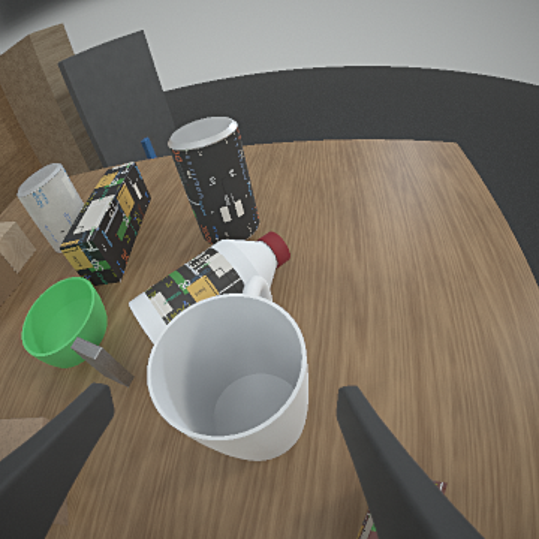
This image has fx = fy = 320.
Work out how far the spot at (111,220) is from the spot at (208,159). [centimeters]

14.2 cm

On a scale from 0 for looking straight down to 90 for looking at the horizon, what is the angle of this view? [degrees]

43 degrees

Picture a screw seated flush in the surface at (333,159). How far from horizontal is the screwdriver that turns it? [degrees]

90 degrees

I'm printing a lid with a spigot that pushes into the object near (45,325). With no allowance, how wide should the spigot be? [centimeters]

9.0 cm

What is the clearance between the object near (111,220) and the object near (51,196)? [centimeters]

3.5 cm

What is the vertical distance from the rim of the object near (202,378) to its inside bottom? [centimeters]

8.8 cm

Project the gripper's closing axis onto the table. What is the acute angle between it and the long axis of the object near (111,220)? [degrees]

89 degrees

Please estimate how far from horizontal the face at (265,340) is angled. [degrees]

87 degrees

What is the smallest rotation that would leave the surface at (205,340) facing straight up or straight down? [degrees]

88 degrees

